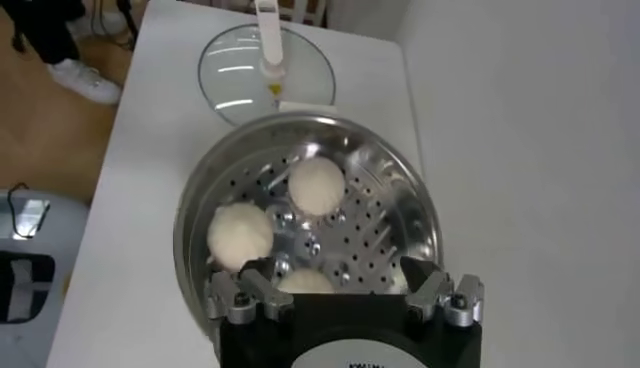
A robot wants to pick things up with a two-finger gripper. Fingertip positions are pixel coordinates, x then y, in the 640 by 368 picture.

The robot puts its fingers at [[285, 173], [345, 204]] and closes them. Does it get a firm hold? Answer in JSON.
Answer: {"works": true}

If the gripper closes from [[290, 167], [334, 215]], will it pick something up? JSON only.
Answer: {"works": true}

